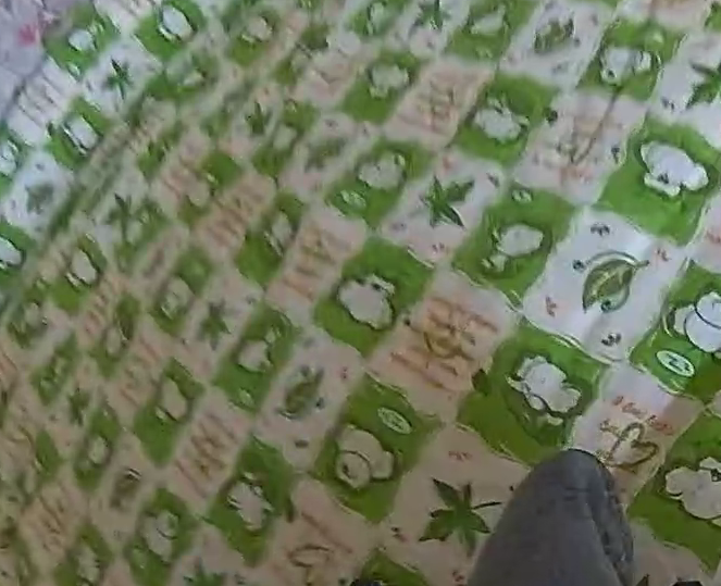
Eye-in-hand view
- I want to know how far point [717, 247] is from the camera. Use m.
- 0.206m.
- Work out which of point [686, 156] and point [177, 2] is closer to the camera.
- Point [686, 156].
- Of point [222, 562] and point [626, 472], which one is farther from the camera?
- Point [222, 562].
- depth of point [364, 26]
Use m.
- 0.353m.
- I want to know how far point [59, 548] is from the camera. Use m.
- 0.312m.
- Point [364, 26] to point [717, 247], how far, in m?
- 0.231m.
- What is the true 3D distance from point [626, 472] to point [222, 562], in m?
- 0.163m.
